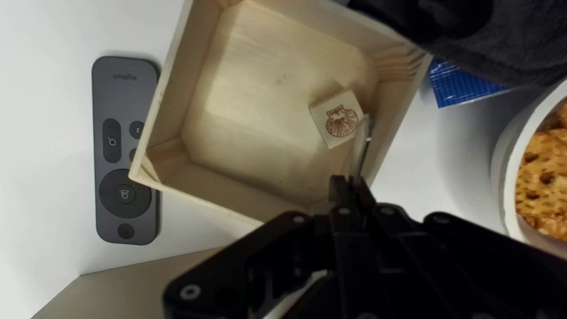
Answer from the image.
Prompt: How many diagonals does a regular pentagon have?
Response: A regular pentagon has five diagonals.

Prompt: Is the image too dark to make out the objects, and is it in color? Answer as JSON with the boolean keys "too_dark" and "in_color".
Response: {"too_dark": false, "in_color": true}

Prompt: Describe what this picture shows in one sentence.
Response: A black gripper reaches over an open wooden box holding a small block with a shell design, with a grey remote control, a dark cloth and a white container of orange-brown food around it on a white surface.

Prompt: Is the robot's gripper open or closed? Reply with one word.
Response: Closed

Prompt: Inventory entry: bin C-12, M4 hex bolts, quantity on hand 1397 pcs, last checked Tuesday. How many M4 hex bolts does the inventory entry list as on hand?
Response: The entry lists 1397 pcs on hand.

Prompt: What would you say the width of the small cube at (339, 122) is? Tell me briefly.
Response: Somewhere near 1.2 inches.

